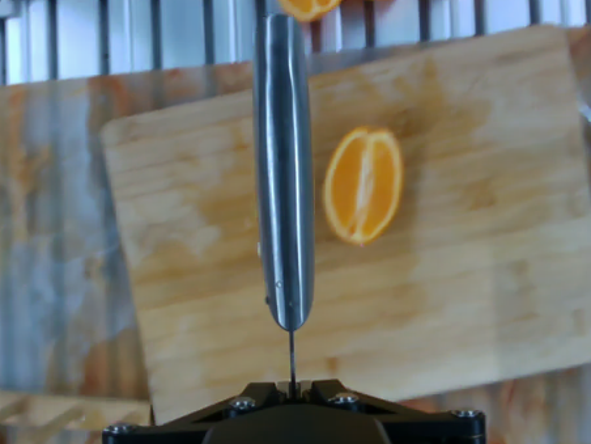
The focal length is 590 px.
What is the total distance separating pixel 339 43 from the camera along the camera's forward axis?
1.445 feet

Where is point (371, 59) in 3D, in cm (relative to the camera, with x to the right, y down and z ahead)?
(5.6, -11.9, 43.7)

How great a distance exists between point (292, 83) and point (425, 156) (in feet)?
0.92

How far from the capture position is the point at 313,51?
17.38 inches

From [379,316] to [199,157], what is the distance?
17.1 cm

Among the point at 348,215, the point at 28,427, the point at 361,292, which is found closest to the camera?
the point at 348,215

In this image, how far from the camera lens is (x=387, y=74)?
0.42 m

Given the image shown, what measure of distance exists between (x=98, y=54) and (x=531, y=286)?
1.177 feet

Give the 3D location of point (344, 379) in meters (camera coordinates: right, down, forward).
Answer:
(0.035, 0.111, 0.414)

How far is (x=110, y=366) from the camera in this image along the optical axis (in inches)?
17.42

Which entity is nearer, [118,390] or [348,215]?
[348,215]

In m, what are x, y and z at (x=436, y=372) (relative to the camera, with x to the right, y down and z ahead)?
(0.098, 0.105, 0.411)

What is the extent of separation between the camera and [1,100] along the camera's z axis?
17.91 inches

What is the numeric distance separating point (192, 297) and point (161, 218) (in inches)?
2.43

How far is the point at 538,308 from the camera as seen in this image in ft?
1.34

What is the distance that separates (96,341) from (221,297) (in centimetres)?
10.5

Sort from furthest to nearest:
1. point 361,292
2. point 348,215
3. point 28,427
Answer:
1. point 28,427
2. point 361,292
3. point 348,215

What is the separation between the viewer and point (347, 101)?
422 millimetres

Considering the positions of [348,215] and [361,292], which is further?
[361,292]

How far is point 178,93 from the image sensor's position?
446 millimetres

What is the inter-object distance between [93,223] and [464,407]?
0.31 m

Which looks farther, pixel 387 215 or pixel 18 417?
pixel 18 417

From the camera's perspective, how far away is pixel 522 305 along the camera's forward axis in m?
0.41
